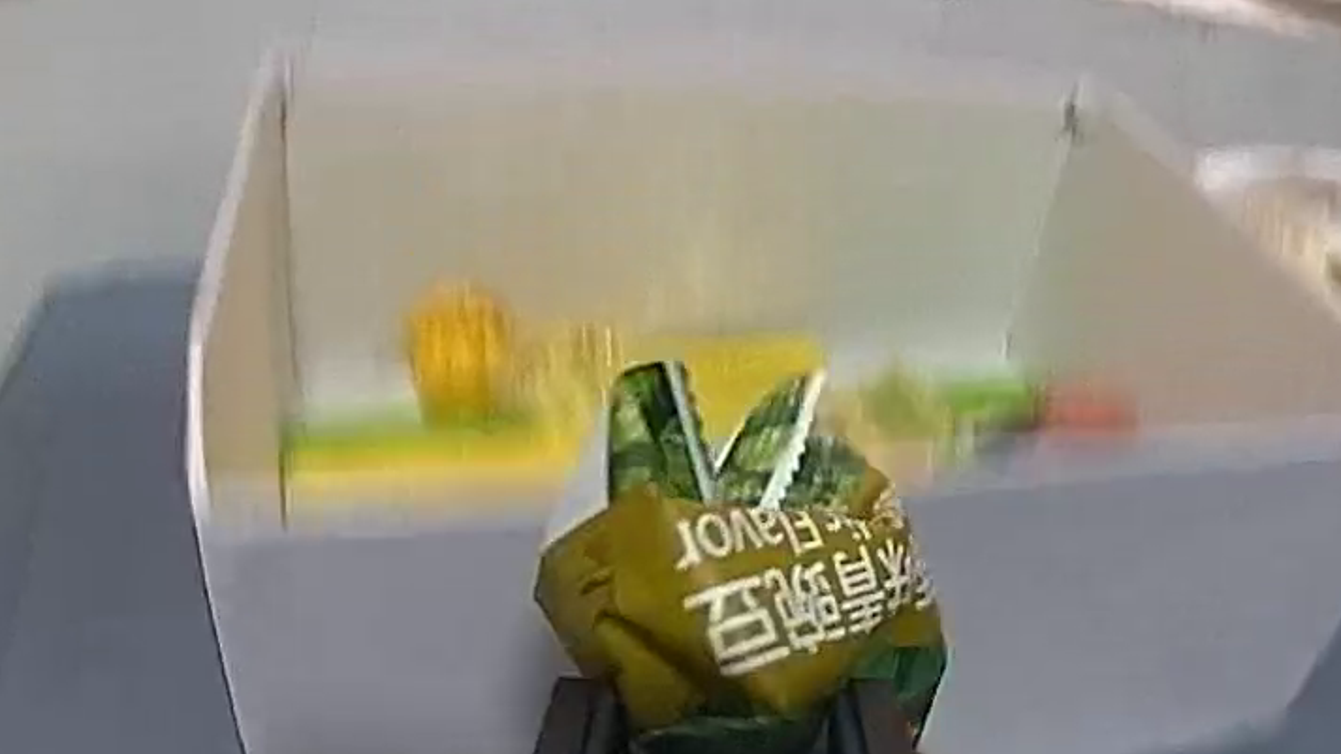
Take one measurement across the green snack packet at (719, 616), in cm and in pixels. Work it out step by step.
Real span: about 3.8 cm
Endpoints: (602, 678), (906, 519)
Span in the image = sqrt((906 - 602)^2 + (678 - 519)^2) = 343 px
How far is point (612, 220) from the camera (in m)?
0.386
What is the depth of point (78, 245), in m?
0.499
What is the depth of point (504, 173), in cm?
36.5
